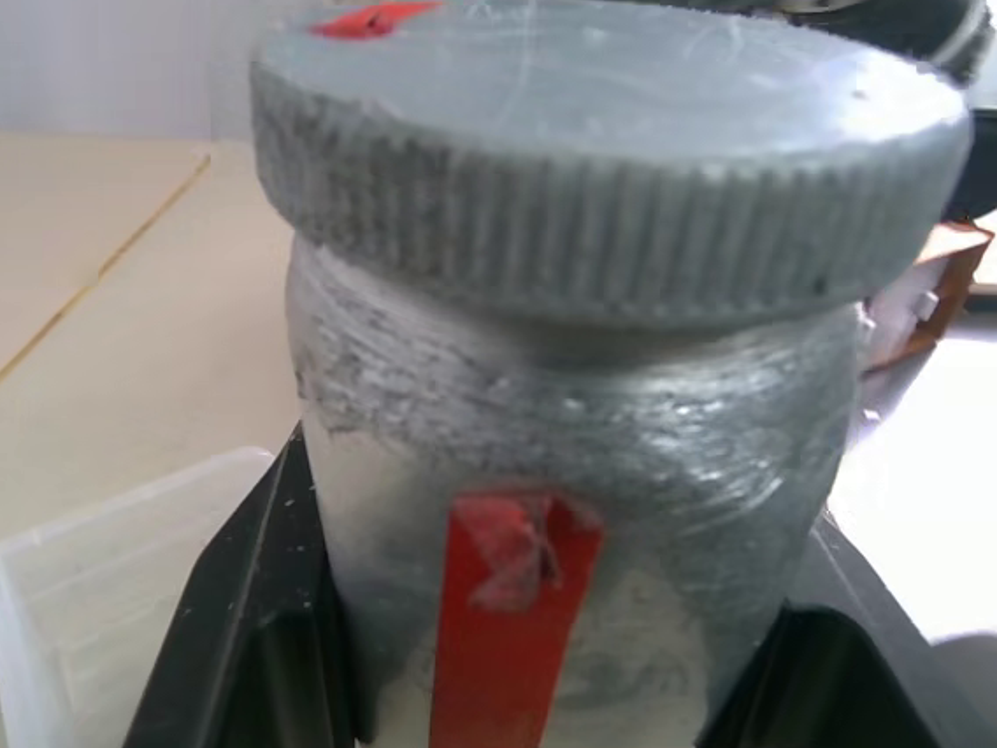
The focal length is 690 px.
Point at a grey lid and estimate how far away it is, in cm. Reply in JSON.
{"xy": [523, 155], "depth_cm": 4.6}
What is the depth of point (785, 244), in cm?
4.9
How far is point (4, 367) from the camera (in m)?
0.34
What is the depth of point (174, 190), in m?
0.54
